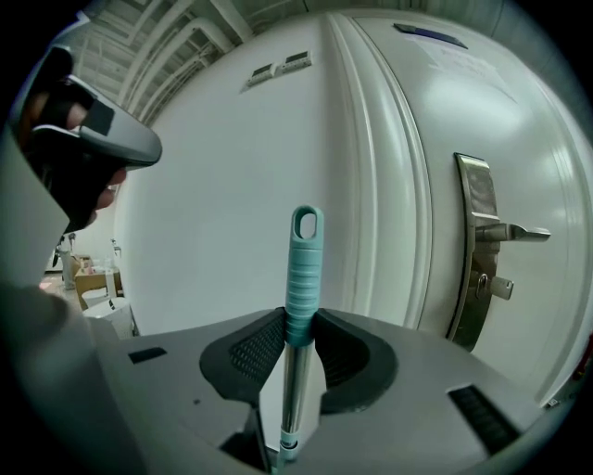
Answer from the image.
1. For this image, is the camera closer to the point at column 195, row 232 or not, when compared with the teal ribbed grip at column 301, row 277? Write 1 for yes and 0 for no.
0
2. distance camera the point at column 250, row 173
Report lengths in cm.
25.3 centimeters
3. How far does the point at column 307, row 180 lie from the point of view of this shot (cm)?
21.2 centimeters
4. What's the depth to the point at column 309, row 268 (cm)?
9.4 centimeters
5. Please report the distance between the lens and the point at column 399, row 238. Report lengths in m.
0.156 meters
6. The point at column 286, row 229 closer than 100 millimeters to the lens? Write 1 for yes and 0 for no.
0
